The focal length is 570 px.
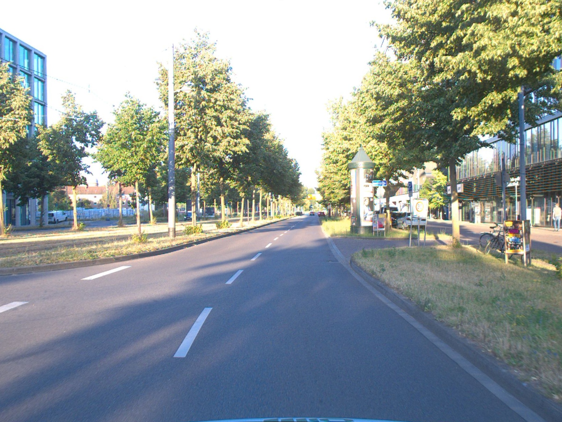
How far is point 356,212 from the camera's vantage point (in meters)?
36.0

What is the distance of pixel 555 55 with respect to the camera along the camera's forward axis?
34.3ft

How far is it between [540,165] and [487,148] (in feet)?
102

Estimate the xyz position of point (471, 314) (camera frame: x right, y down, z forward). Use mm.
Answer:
(2378, 1223, 7091)

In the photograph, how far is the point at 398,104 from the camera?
19901 millimetres

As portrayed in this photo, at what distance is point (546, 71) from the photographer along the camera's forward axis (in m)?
11.1

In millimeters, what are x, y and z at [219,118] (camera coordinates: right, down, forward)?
(-3447, -4966, 31848)

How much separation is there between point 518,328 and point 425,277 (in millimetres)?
5064

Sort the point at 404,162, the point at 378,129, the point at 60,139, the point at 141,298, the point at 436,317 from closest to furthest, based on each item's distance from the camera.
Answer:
the point at 436,317 → the point at 141,298 → the point at 378,129 → the point at 404,162 → the point at 60,139

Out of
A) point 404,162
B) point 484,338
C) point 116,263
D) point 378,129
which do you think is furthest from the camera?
point 404,162

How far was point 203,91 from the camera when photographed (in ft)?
100

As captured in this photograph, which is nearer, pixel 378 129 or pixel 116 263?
pixel 116 263

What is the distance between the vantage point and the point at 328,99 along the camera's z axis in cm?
4237

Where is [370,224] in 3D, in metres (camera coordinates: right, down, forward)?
(5.64, 0.80, 35.91)

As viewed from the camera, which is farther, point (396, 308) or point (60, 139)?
point (60, 139)

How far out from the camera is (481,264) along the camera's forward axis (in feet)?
47.4

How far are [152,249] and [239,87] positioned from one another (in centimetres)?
1718

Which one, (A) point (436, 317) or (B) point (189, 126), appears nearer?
(A) point (436, 317)

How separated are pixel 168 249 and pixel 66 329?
43.3ft

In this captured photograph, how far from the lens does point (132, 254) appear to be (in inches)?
682

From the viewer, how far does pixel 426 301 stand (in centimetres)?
811

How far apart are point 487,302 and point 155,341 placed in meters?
4.67

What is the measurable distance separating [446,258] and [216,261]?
22.5ft
